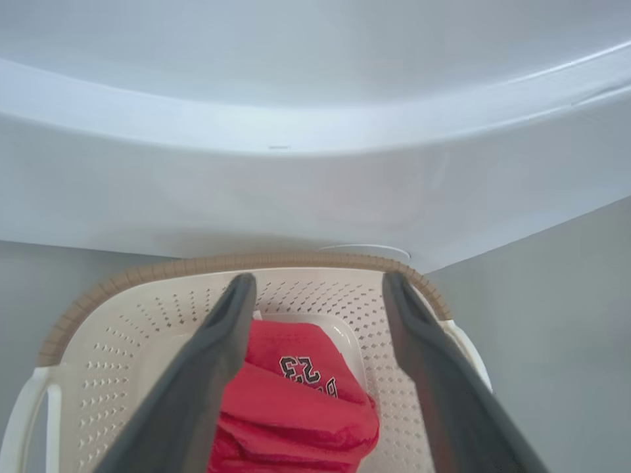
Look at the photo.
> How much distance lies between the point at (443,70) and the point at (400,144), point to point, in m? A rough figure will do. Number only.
0.04
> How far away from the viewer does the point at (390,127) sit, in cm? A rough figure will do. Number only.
15
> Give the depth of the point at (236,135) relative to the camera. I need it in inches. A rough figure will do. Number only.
6
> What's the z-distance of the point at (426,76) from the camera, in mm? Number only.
133
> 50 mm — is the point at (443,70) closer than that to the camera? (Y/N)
N.
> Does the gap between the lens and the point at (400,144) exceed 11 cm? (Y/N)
Y.
